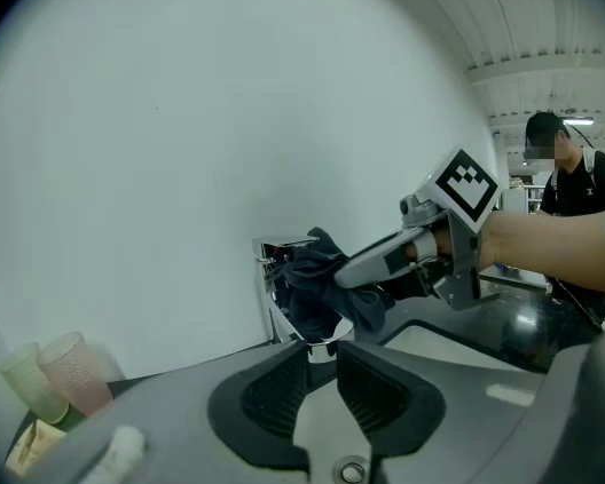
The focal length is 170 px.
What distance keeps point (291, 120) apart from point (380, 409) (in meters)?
0.365

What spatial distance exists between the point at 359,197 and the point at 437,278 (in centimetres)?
23.6

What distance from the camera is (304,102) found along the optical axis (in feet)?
0.907

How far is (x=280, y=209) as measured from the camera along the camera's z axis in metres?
0.270

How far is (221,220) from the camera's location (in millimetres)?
231

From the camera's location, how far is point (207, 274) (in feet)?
0.730

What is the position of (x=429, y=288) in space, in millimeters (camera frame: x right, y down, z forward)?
(144, 51, 162)

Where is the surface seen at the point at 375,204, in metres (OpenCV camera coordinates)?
(0.161, -0.087, 0.366)

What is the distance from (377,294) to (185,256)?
242mm

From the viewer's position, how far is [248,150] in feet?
0.793

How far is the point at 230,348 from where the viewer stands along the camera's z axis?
23.1 cm

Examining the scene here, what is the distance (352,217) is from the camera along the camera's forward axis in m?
0.336

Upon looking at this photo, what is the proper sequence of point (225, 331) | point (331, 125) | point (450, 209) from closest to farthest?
1. point (450, 209)
2. point (225, 331)
3. point (331, 125)

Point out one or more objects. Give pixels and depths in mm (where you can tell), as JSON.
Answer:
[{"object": "faucet column", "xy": [272, 306]}, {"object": "cloth", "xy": [320, 287], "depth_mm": 176}, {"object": "drain", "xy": [351, 473]}]

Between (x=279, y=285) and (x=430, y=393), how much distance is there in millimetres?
167

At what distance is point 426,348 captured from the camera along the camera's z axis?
0.660 ft

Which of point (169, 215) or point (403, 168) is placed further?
point (403, 168)

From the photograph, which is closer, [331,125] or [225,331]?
[225,331]
